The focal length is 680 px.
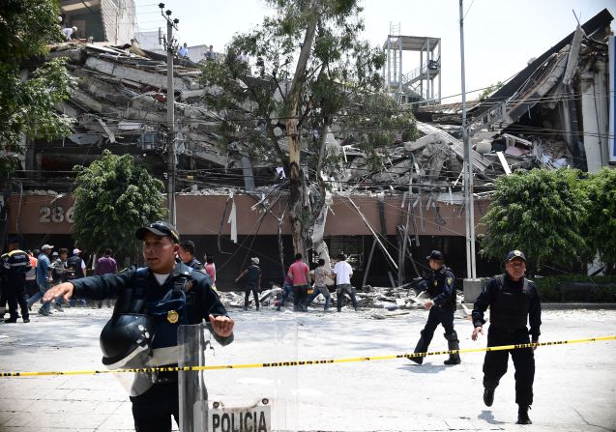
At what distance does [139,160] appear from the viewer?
29031mm

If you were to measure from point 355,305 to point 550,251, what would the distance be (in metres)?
6.15

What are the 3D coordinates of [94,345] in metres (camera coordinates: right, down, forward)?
(-3.54, 2.14, 11.24)

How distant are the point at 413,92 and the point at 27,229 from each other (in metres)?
28.2

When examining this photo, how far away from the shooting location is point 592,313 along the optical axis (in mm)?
19125

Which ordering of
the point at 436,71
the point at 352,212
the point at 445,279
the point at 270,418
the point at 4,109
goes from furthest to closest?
the point at 436,71, the point at 352,212, the point at 4,109, the point at 445,279, the point at 270,418

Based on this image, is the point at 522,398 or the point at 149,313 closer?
the point at 149,313

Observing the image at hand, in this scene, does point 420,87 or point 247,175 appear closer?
point 247,175

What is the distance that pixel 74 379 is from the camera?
7930 millimetres

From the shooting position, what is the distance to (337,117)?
24688 millimetres

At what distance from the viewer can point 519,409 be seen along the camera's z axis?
6.30 m

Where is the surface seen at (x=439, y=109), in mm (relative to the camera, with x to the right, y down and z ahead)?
(7619, -6163, 39375)

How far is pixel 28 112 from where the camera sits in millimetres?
14078

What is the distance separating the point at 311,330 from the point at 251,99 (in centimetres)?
1220

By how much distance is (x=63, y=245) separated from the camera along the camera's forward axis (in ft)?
91.8

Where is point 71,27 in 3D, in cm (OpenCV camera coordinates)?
(-1395, -1111, 4003)

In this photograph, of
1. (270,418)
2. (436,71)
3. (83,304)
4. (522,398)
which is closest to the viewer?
(270,418)

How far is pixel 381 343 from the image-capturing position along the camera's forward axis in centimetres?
1231

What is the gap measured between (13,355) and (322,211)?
16215 millimetres

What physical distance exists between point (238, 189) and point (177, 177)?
8.00 feet

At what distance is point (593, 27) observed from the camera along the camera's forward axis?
108 ft

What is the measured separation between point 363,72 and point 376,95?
936 mm

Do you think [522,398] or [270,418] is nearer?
[270,418]
